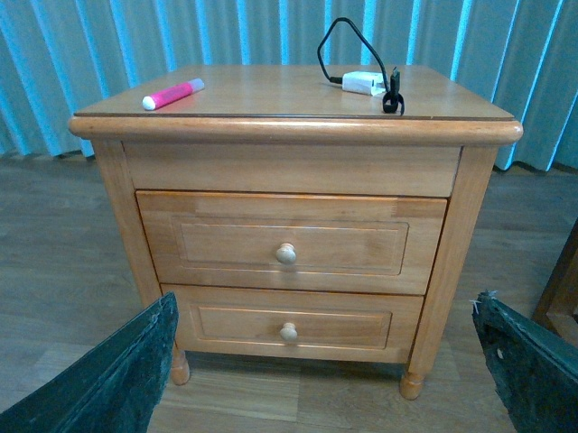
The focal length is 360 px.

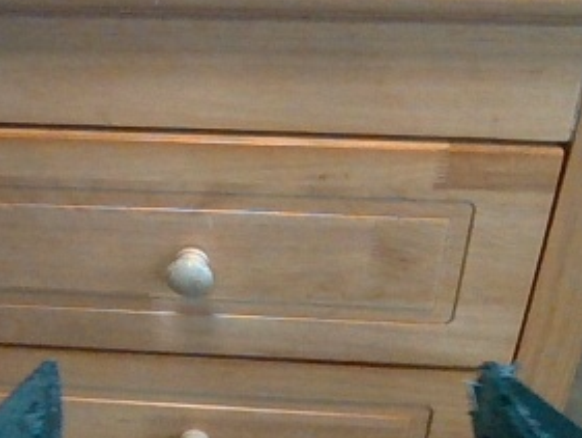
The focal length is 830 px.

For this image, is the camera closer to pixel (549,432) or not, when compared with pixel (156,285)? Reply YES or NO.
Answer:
YES
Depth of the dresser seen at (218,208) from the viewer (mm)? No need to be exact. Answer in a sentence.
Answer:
Along the camera's viewing axis, the dresser seen at (218,208) is 439 millimetres out.
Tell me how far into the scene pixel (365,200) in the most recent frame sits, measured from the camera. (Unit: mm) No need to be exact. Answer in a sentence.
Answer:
The photo places pixel (365,200) in the most recent frame at a depth of 439 millimetres.
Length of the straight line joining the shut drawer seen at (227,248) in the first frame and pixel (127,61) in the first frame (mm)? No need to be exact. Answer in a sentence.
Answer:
The estimated distance from pixel (127,61) in the first frame to the shut drawer seen at (227,248) in the first frame is 1327 millimetres.
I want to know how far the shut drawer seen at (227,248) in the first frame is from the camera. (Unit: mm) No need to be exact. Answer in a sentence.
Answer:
From the lens, the shut drawer seen at (227,248) in the first frame is about 471 millimetres away.
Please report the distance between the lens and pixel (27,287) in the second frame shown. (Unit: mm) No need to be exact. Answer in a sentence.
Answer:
Measured from the camera, pixel (27,287) in the second frame shown is 467 millimetres away.
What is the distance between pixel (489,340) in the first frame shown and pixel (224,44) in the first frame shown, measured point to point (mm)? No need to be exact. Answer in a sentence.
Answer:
The straight-line distance between pixel (489,340) in the first frame shown and pixel (224,44) in the first frame shown is 1516 millimetres.
